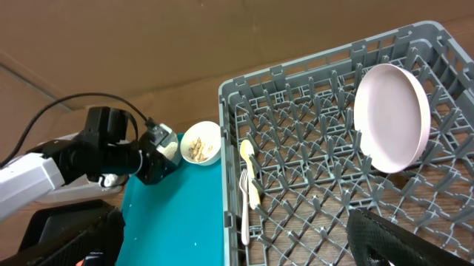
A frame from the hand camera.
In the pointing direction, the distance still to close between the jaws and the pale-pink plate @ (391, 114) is 32.0 centimetres.
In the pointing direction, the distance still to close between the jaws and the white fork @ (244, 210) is 31.5 centimetres.
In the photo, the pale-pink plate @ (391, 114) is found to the right of the gripper.
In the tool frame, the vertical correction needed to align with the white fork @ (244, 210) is 28.6 centimetres down.
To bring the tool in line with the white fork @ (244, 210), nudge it right.
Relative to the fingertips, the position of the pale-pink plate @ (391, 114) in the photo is higher.
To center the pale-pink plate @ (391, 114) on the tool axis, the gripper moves 27.0 centimetres right and 7.4 centimetres down.
